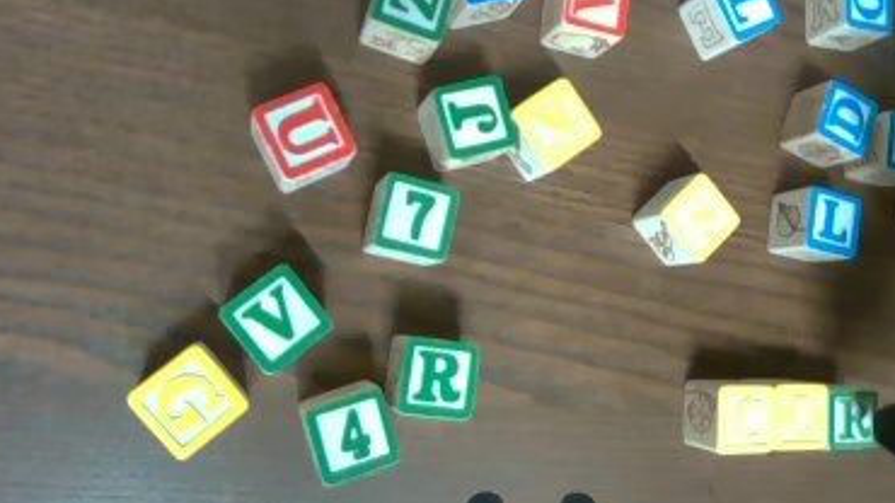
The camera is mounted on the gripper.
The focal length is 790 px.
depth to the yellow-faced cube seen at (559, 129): 33.1cm
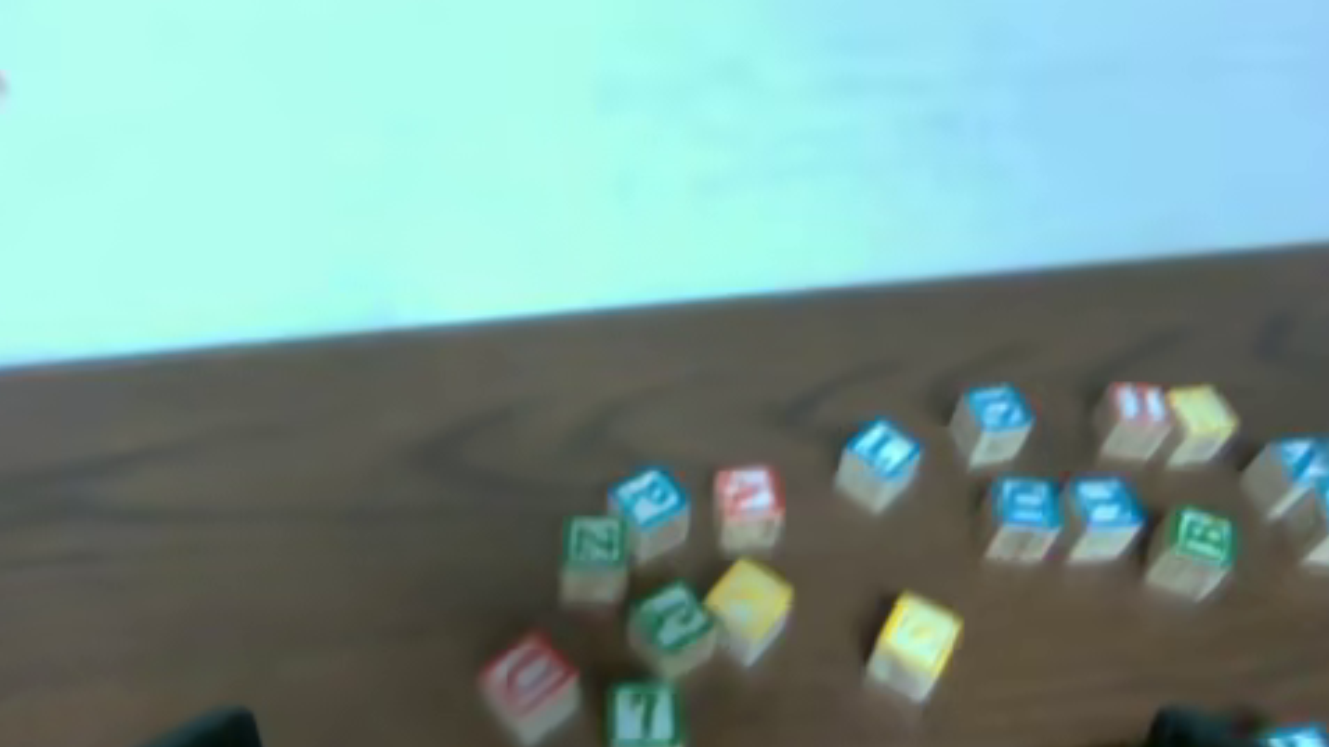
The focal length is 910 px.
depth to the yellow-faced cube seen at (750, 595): 41.1cm
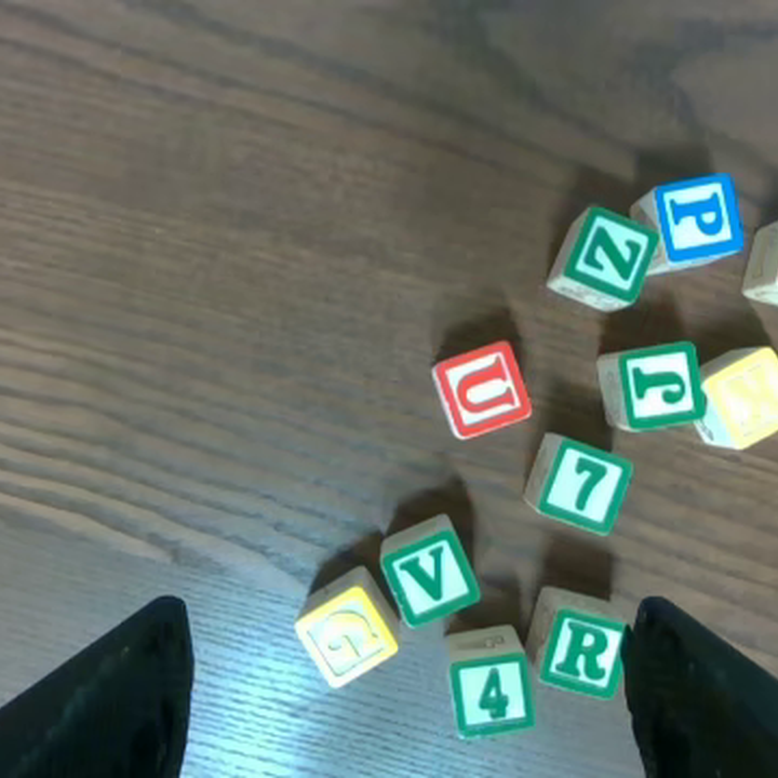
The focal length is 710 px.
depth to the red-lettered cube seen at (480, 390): 26.6cm
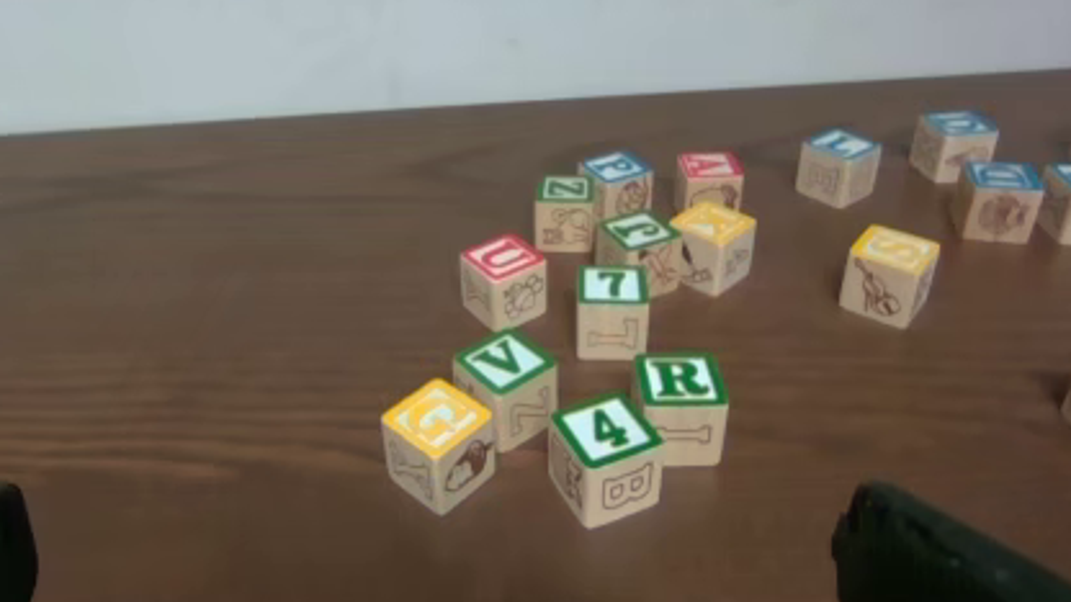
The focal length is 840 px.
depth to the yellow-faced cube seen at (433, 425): 29.6cm
